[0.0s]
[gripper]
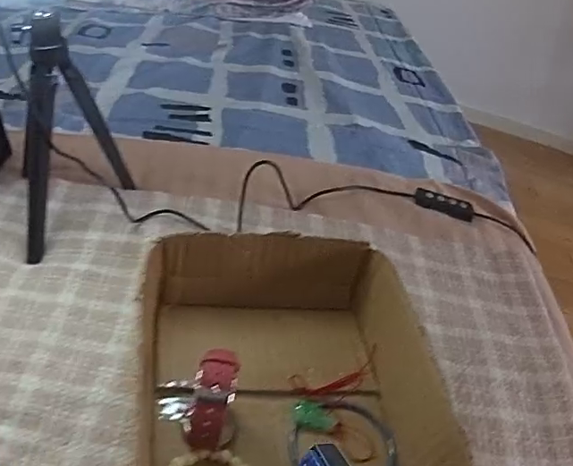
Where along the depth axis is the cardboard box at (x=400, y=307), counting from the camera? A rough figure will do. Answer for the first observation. 36 cm
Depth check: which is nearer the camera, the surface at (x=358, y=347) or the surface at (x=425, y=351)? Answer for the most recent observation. The surface at (x=425, y=351)
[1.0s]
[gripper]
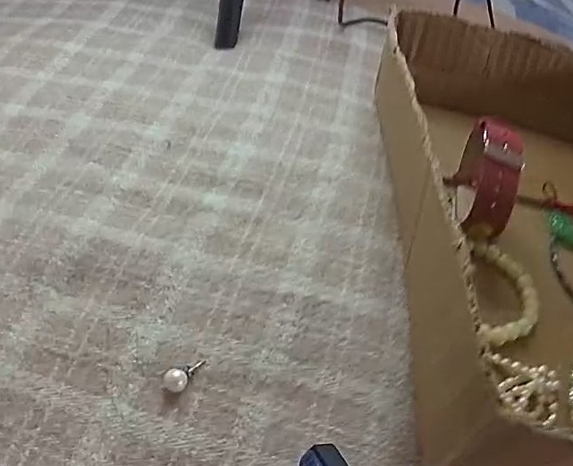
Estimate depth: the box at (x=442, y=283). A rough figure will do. 18 cm
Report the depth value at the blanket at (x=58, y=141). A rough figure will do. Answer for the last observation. 28 cm
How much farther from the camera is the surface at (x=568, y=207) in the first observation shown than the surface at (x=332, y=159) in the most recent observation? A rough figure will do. 113 cm
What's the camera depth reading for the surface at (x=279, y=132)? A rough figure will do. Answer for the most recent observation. 30 cm
